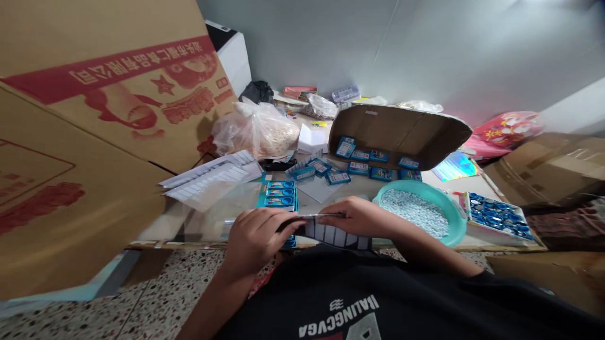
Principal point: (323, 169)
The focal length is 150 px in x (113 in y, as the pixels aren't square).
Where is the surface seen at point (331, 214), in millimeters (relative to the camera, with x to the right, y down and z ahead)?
(14, 101, 253)

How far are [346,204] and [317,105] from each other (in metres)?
0.907

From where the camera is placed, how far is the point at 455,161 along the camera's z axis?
859 mm

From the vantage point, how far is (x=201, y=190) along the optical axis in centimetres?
59.5

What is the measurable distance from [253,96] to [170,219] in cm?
88.6

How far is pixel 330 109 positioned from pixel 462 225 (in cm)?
98.0

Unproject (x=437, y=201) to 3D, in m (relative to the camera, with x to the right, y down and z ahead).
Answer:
(0.474, 0.172, 0.614)

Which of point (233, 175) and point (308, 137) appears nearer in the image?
point (233, 175)

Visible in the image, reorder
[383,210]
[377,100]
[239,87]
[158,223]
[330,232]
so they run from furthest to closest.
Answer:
[377,100] > [239,87] > [158,223] > [330,232] > [383,210]

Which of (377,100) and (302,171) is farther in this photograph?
(377,100)

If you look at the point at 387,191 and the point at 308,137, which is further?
the point at 308,137

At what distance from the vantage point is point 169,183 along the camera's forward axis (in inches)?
20.97

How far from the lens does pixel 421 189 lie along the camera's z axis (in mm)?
646

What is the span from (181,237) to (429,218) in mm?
900

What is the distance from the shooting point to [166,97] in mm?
446

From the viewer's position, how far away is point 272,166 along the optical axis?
672 mm

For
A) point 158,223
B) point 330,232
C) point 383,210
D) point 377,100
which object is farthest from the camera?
point 377,100

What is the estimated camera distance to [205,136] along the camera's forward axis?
0.625m

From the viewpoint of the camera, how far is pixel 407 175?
73.4cm

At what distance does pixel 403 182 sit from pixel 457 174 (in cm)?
42.1

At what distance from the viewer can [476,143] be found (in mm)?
1252

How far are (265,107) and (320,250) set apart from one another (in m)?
0.797

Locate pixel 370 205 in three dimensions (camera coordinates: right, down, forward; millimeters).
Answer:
(75, 73, 235)
